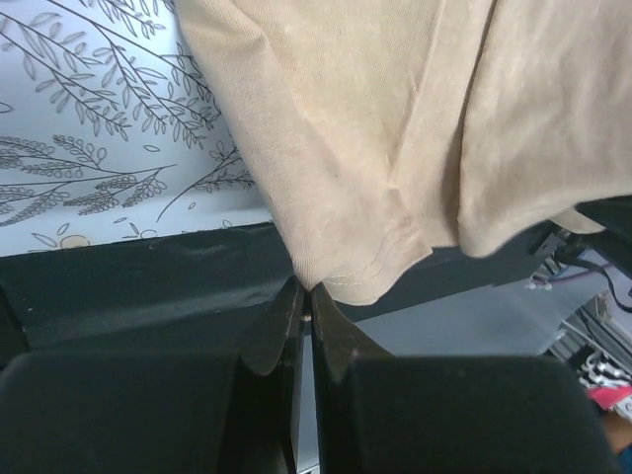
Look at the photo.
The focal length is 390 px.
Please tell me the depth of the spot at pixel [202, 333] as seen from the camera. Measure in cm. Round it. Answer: The depth is 24 centimeters.
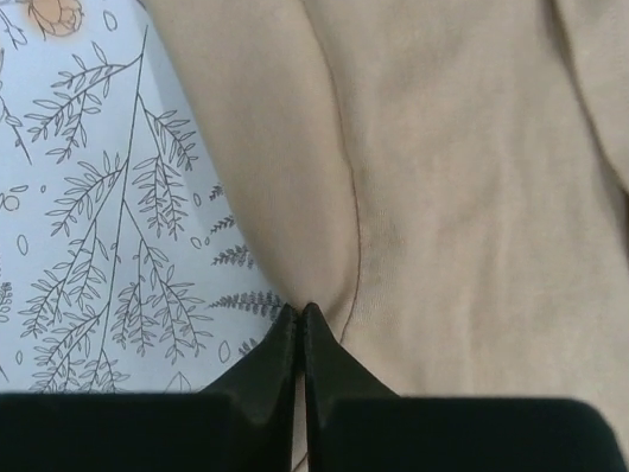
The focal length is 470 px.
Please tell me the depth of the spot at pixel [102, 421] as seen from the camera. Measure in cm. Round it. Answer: The depth is 3 centimeters.
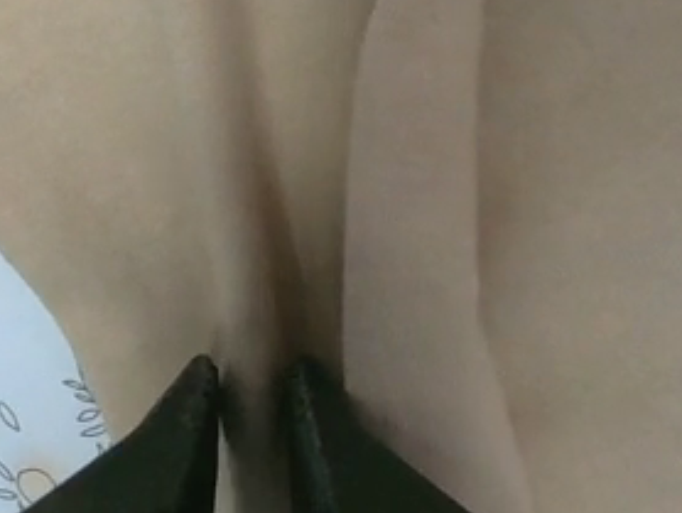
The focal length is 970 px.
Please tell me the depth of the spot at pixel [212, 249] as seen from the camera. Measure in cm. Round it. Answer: The depth is 14 centimeters.
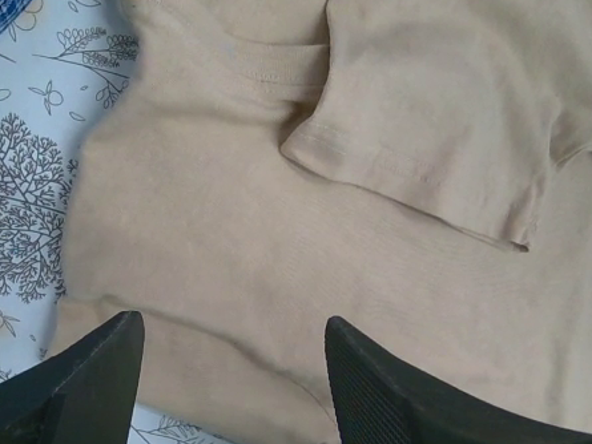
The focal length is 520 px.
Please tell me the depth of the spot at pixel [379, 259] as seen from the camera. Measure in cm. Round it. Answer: The depth is 29 centimeters.
